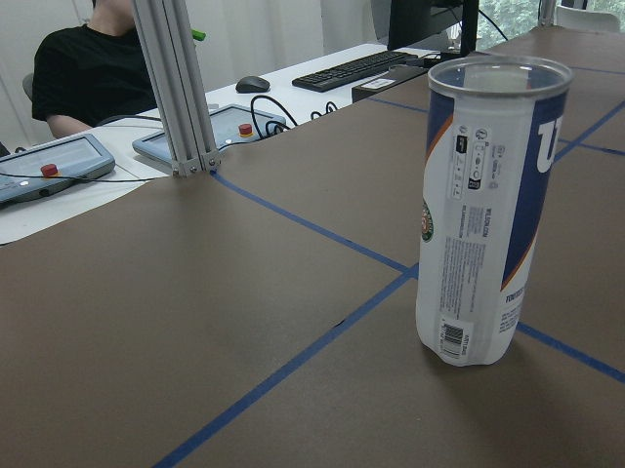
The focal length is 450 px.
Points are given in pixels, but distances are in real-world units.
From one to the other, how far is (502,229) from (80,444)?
0.317 meters

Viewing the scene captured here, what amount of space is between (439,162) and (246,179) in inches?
16.52

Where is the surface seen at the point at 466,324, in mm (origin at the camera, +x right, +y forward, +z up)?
(105, 309, -60)

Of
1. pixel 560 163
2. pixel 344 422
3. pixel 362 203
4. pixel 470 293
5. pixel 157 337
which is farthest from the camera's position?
pixel 560 163

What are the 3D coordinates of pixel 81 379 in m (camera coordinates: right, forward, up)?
(-0.187, 0.366, -0.117)

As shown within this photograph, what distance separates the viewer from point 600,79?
2.903ft

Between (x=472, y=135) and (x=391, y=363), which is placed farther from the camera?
(x=391, y=363)

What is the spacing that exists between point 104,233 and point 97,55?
1184mm

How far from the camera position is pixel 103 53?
149.2 cm

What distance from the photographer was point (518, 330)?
0.370 meters

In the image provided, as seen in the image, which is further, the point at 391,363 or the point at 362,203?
the point at 362,203

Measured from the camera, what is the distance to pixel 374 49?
1709 mm

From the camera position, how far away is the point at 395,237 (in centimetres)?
49.6

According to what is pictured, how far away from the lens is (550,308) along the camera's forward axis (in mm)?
388

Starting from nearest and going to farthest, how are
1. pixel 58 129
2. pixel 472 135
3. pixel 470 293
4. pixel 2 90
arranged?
1. pixel 472 135
2. pixel 470 293
3. pixel 58 129
4. pixel 2 90

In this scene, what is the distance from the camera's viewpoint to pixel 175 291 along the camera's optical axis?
1.480 ft

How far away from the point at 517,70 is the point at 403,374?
0.734ft

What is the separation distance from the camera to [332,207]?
56.2 cm

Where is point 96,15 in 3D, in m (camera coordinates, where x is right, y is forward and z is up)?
(-0.730, 1.524, 0.747)

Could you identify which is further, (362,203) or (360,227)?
(362,203)

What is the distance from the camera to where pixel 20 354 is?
39.6 centimetres

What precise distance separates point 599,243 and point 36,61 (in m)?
1.640

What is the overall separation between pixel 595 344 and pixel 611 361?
1.7 centimetres
